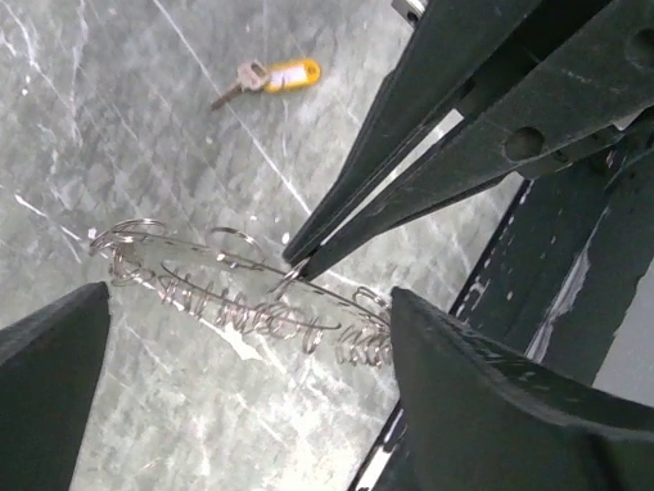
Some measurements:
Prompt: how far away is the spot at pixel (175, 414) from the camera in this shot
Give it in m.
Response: About 0.384m

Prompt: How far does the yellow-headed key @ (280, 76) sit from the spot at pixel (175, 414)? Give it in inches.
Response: About 10.4in

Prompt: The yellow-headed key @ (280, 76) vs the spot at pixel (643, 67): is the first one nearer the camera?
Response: No

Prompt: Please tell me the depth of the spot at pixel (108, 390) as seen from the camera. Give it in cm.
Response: About 37.8cm

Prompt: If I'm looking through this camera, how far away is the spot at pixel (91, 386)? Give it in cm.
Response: About 12.8cm

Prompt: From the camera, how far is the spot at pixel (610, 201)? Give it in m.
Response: About 0.466m

